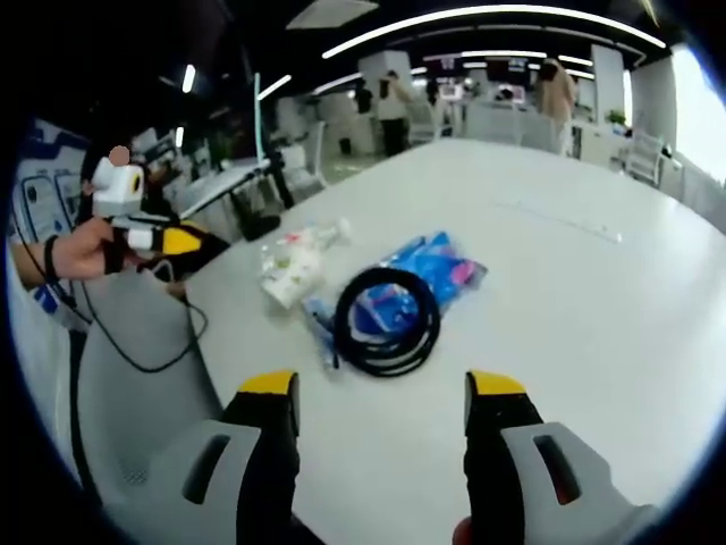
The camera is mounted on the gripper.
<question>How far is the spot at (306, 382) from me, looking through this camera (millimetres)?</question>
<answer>224 mm</answer>
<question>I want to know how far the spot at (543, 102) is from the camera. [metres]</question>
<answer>1.553 m</answer>
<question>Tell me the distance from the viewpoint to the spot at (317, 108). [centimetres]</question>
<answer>371.3 cm</answer>
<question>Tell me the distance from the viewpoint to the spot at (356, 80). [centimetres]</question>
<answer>326.4 cm</answer>
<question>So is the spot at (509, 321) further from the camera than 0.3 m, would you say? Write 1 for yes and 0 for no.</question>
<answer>0</answer>
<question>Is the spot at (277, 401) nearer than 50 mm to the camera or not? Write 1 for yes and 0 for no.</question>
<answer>0</answer>
